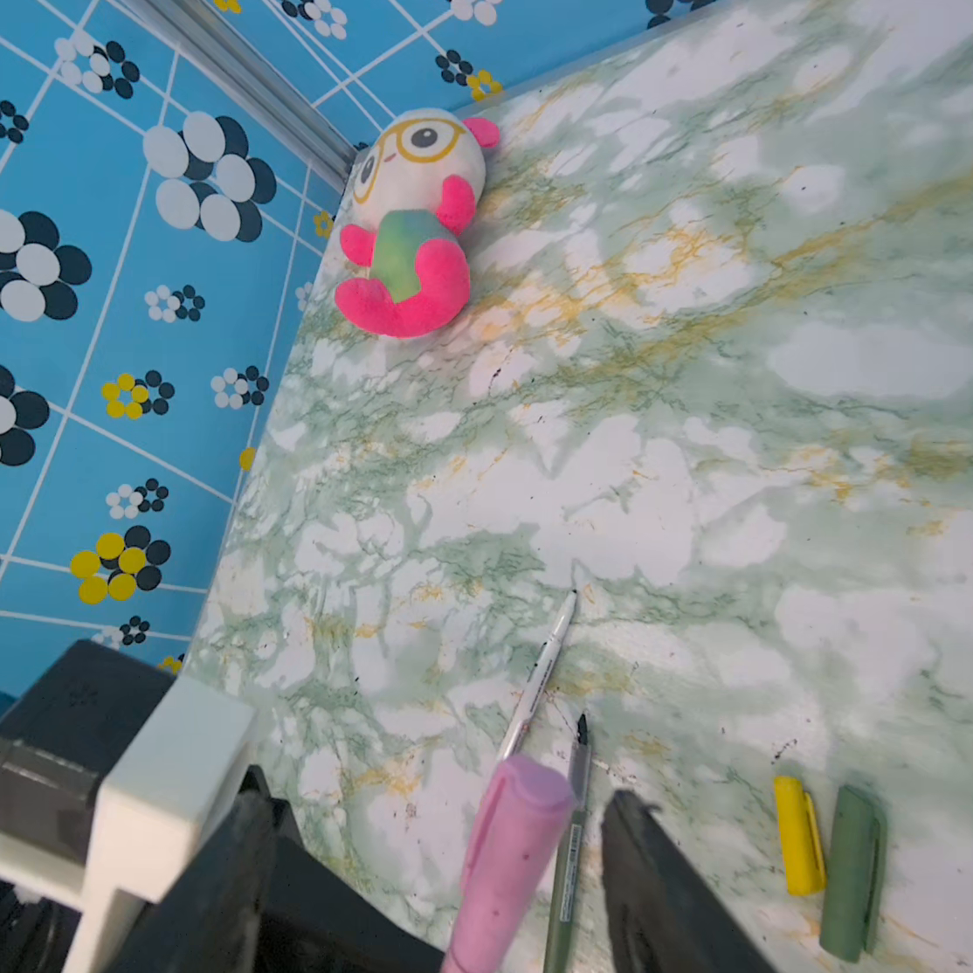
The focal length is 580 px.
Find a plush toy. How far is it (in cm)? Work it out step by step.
Position in the image: (422, 168)
Endpoints: (391, 336), (434, 109)
Apparent span = √((434 − 391)² + (336 − 109)²) = 231 px
True span ≈ 18.1 cm
Distance from the camera = focal length × true span / apparent span = 580 × 18.1 / 231 = 45.4 cm
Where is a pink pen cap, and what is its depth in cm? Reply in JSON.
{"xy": [527, 804], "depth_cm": 10.3}
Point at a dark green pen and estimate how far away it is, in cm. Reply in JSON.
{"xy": [562, 910], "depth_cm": 7.3}
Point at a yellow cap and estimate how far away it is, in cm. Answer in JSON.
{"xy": [800, 834], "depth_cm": 24.0}
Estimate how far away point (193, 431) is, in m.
0.69
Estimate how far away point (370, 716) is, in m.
0.43
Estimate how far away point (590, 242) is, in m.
0.42
